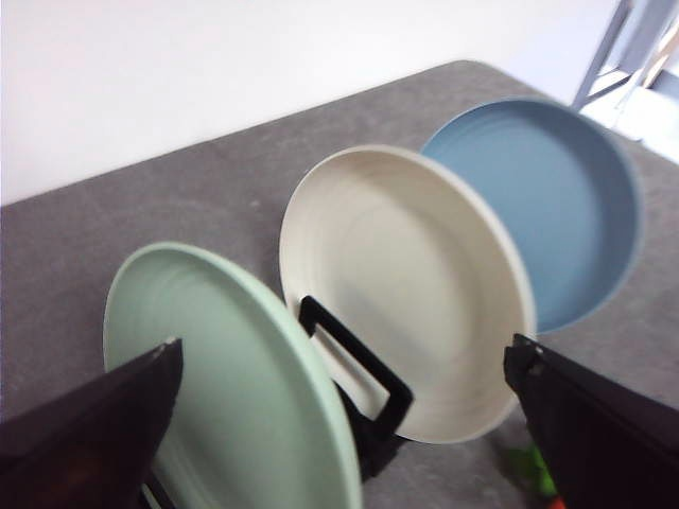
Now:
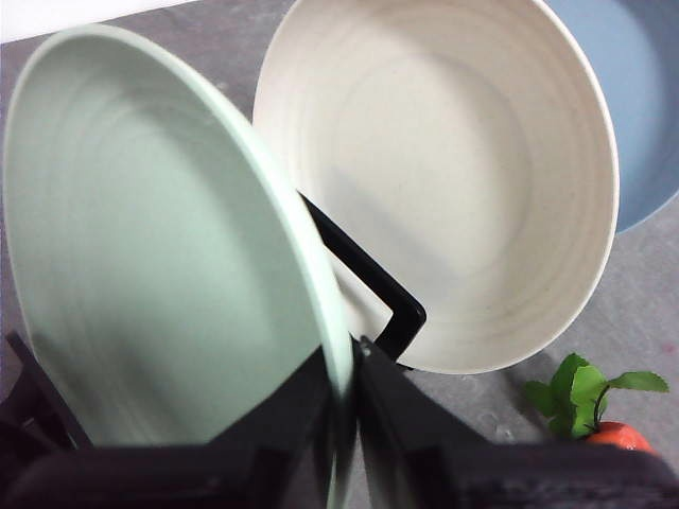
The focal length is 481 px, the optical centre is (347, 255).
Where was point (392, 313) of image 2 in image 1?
[389, 394]
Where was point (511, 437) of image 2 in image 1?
[498, 498]
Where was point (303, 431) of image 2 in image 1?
on the gripper
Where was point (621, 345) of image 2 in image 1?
hidden
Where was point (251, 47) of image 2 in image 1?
[278, 168]
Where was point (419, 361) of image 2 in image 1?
[415, 433]
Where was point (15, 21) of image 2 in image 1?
[92, 162]
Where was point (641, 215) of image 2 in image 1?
[591, 307]
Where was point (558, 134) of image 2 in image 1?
[491, 265]
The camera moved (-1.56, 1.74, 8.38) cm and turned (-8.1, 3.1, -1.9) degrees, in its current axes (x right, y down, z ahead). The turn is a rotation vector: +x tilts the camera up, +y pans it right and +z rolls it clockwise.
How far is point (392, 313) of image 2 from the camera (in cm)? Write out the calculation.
Match in image 1: (389, 394)
Lens distortion: small
With the camera's turn undone = (389, 394) rotated by (8.1, -3.1, 1.9) degrees = (359, 323)
Parallax in x = 359 - 392 = -33 px
Pixels from centre = 359 - 347 = 12 px
Depth = (focal length × move right - pixels from centre × move ahead) / parallax = (481 × (-1.56) - 12 × 8.38) / (-33) = (-750.36 - 100.56) / (-33) = -850.92 / (-33) = 25.8 cm
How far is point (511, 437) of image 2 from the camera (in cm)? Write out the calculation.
Match in image 1: (498, 498)
Lens distortion: small
With the camera's turn undone = (498, 498) rotated by (8.1, -3.1, 1.9) degrees = (456, 419)
Parallax in x = 456 - 511 = -55 px
Pixels from centre = 456 - 347 = 109 px
Depth = (focal length × move right - pixels from centre × move ahead) / parallax = (481 × (-1.56) - 109 × 8.38) / (-55) = (-750.36 - 913.42) / (-55) = -1663.78 / (-55) = 30.3 cm
